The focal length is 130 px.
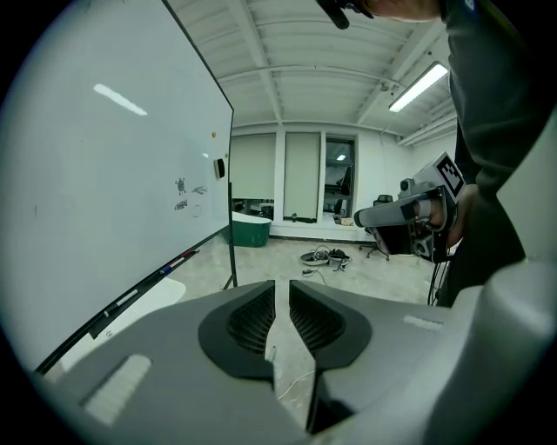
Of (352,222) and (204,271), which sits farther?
(352,222)

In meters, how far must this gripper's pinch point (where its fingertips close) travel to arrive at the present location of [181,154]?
0.551

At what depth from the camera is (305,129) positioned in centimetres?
259.1

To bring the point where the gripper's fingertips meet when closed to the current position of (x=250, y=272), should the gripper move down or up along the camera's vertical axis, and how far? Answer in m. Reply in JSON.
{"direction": "down", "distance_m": 0.696}

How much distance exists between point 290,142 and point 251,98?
50.35 inches

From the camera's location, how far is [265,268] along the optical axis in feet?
5.980

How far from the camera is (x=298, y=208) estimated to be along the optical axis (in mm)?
3047

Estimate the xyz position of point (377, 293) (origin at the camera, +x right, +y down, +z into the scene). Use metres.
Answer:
(1.140, 0.894, 1.210)

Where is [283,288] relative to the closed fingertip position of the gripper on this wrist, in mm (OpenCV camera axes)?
(24, 765, 1281)

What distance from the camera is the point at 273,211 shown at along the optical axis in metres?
3.141

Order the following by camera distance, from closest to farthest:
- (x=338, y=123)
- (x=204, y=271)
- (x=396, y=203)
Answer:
(x=396, y=203), (x=204, y=271), (x=338, y=123)

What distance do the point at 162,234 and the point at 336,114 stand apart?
332.2 centimetres

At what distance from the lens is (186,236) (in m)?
0.459

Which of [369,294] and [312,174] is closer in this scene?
[369,294]

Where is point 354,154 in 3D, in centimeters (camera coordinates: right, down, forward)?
(173.3, -149.2, 265.4)

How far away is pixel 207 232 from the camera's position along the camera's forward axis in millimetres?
625

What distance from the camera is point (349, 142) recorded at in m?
2.700

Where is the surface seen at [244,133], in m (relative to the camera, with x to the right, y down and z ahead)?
(-0.861, -2.054, 2.802)

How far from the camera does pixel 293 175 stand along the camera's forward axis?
2937mm

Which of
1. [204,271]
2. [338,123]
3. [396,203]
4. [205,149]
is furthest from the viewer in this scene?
[338,123]

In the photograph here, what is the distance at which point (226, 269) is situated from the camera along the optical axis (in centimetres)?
170.4

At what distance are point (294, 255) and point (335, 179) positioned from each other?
2061 mm

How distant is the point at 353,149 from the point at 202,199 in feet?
10.956

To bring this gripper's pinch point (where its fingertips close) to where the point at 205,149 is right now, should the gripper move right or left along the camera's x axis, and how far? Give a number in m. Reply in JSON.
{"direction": "left", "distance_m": 0.372}

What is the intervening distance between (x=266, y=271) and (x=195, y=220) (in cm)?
143.5

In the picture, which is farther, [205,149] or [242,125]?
[242,125]

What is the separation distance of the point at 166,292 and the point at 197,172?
631 millimetres
